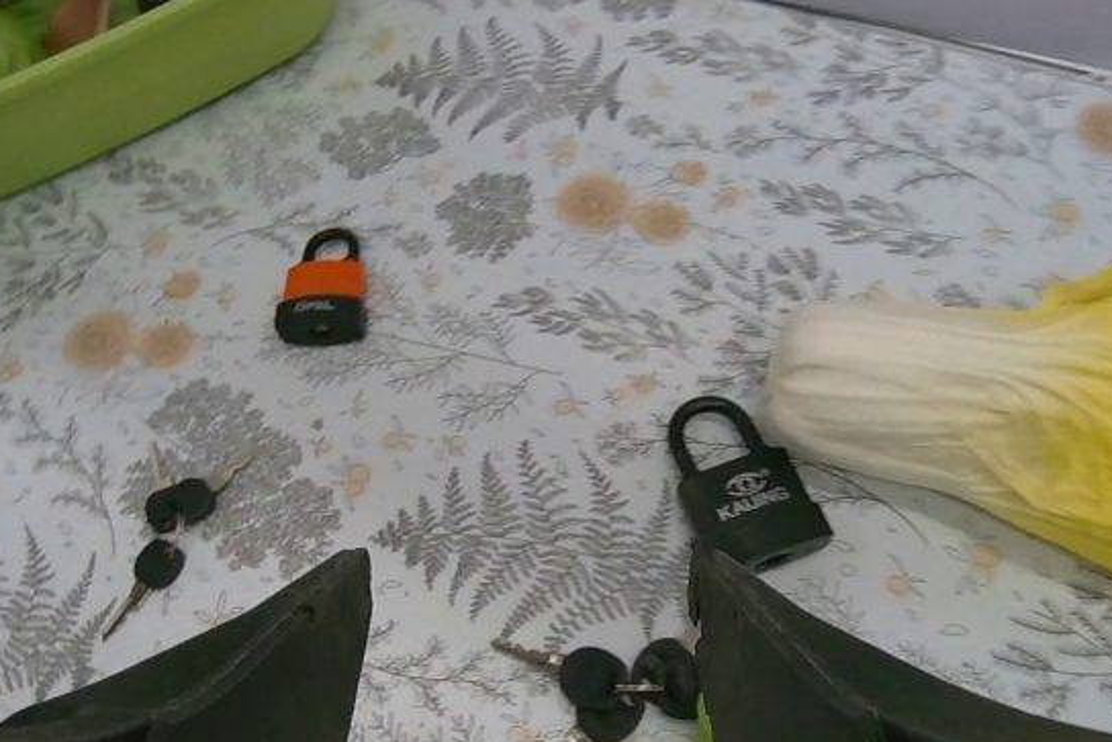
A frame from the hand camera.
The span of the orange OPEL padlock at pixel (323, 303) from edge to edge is 42 millimetres.
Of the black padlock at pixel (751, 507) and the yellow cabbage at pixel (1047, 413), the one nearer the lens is the yellow cabbage.
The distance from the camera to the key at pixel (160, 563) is 389 millimetres.
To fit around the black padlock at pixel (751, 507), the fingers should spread 54 millimetres.
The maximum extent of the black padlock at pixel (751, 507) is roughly 88 millimetres.
